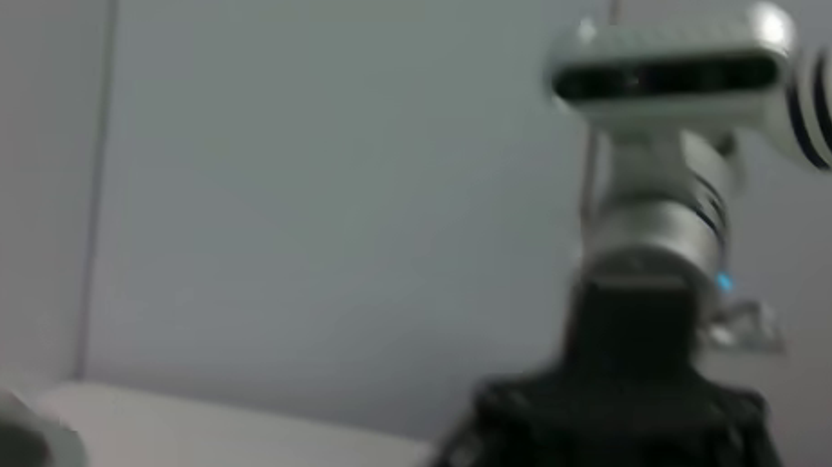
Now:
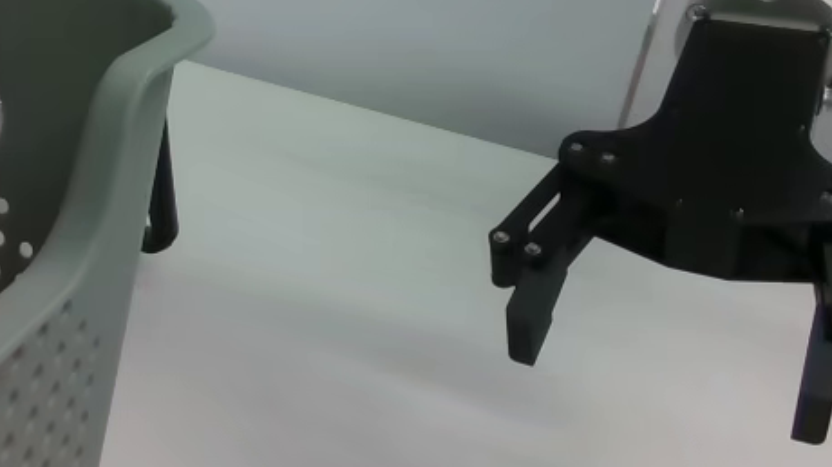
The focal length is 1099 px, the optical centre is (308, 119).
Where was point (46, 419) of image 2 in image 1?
out of view
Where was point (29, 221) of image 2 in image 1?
out of view
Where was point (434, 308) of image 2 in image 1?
out of view
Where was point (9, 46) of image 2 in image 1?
out of view
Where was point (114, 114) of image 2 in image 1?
out of view
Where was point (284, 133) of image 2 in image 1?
[227, 461]
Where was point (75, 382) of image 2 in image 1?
out of view
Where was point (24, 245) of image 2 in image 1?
out of view
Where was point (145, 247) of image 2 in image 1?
out of view
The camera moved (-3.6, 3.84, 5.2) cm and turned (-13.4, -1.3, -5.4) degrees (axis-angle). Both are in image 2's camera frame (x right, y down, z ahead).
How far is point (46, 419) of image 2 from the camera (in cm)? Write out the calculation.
Same point in image 1: out of view, so can't triangulate
Estimated depth ≈ 23.4 cm
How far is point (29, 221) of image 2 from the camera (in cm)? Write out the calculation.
Same point in image 1: out of view, so can't triangulate
Estimated depth ≈ 31.5 cm
